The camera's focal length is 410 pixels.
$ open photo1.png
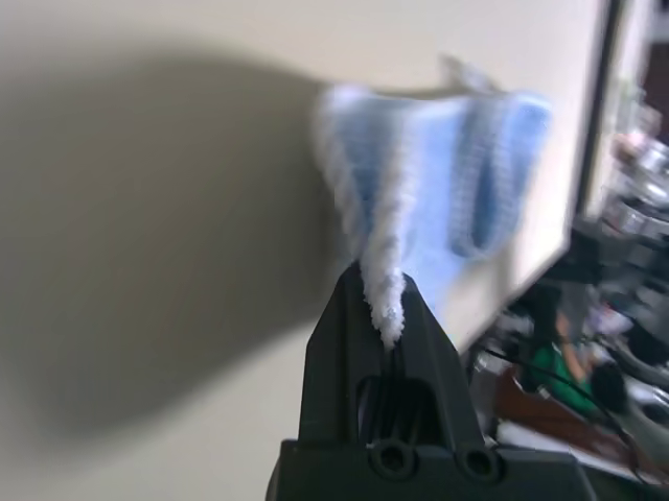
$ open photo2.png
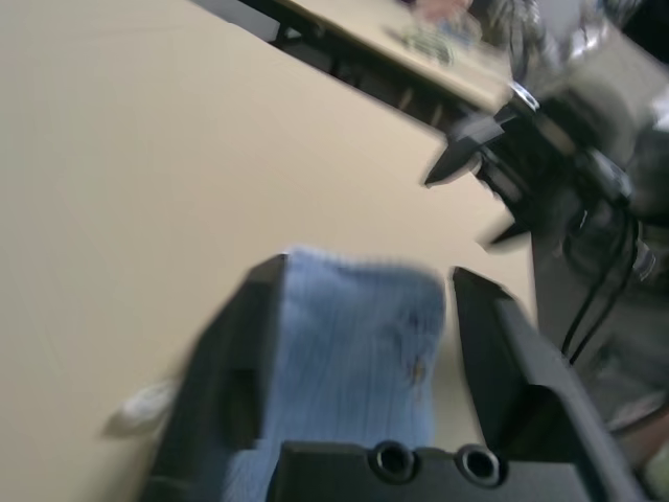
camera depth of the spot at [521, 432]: 84 mm
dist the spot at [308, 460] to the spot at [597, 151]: 251 mm
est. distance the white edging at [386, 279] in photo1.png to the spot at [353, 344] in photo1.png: 21 mm
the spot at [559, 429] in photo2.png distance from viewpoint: 75 mm
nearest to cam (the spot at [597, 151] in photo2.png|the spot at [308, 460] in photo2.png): the spot at [308, 460] in photo2.png
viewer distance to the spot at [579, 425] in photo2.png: 71 mm
